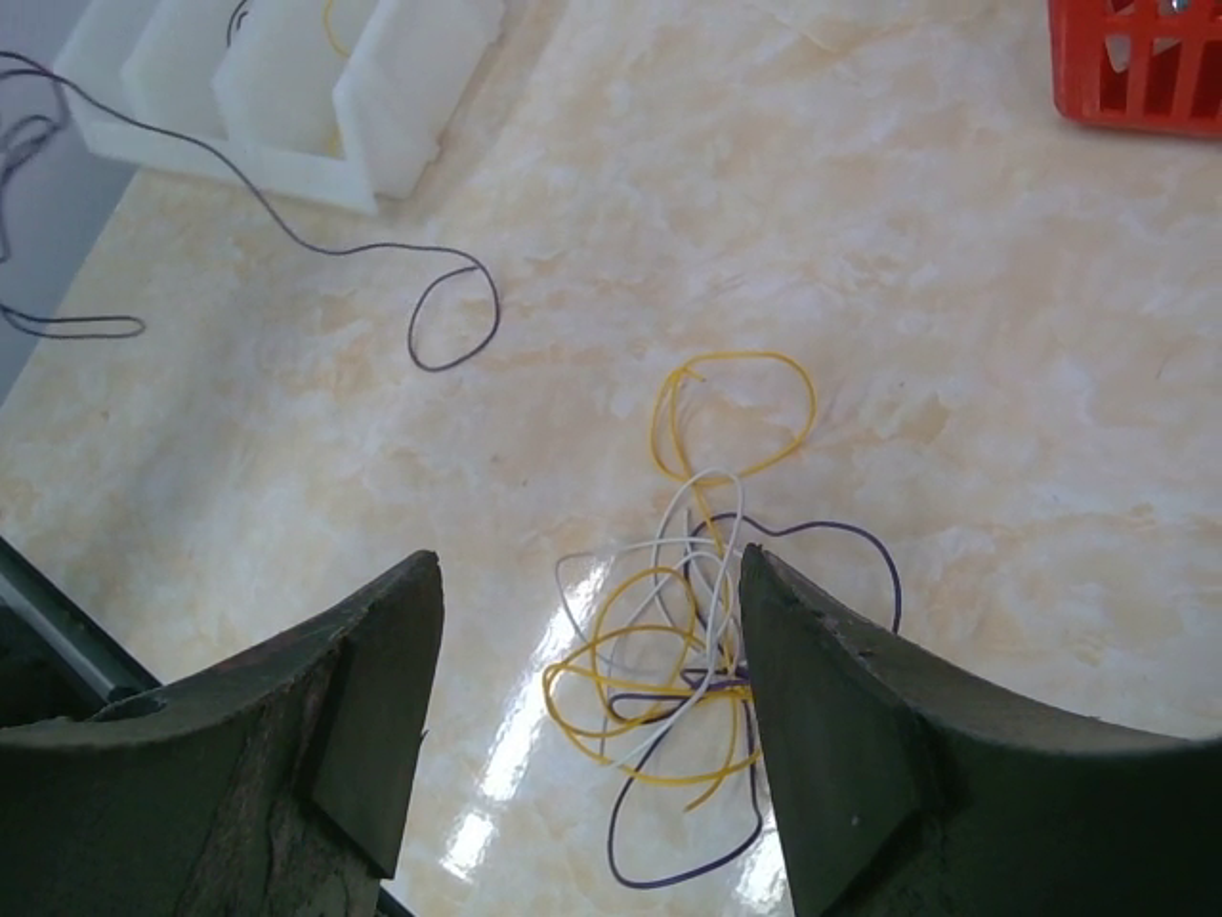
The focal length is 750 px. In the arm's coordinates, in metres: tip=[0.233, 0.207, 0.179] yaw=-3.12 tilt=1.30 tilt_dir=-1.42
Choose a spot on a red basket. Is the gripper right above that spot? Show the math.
Red basket: at (1135, 62)
Going straight down, the gripper lands at: (779, 670)
Error right in the picture: about 0.154 m
Error up in the picture: about 0.189 m
Picture right, in the arm's axes = (cos(yaw), sin(yaw)) = (cos(-3.12), sin(-3.12)) = (-1.000, -0.022)
Picture up, in the arm's axes = (-sin(yaw), cos(yaw)) = (0.022, -1.000)
Move = error right * picture right + error up * picture up = 0.154 * (-1.000, -0.022) + 0.189 * (0.022, -1.000) = (-0.150, -0.192) m
New position = tip + move = (0.233, 0.207) + (-0.150, -0.192) = (0.083, 0.015) m
Distance to move = sqrt((-0.150)^2 + (-0.192)^2) = 0.244 m
Lined up (within 0.02 m)? 0.244 >= 0.02, so no
